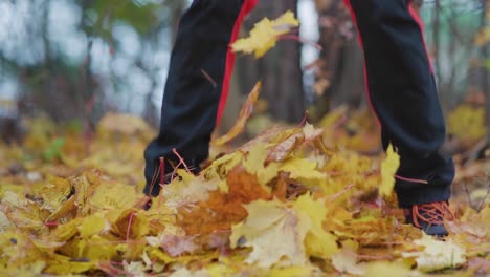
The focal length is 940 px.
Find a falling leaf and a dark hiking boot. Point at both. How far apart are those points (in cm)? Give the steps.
Falling leaf: pixel (266, 35), depth ≈ 210.8 cm
Dark hiking boot: pixel (429, 217), depth ≈ 194.7 cm
Gap in the image plane ≈ 52.0 cm
Depth gap = 210.8 − 194.7 = 16.1 cm
Straight-line distance = √(gap in the image plane² + depth gap²) = √(52.0² + 16.1²) = 54.4 cm
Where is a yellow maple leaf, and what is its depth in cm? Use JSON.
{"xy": [271, 234], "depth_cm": 162.8}
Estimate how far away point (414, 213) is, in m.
1.965
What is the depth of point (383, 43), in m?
1.960
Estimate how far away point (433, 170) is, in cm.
196.7
